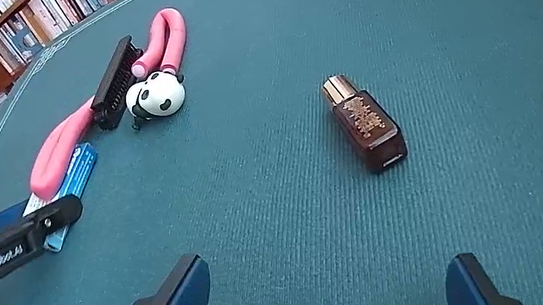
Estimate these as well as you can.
- If this photo were flipped left-to-right, on which side would the box at <78, 168> appear, left or right?
- Right
- If this photo were placed immediately to the left of another photo, would the brown bottle at <367, 126> be closer to the join than to this photo's outer edge?
- Yes
- Does moving the box at <78, 168> to the image centre require increasing its x-coordinate?
- Yes
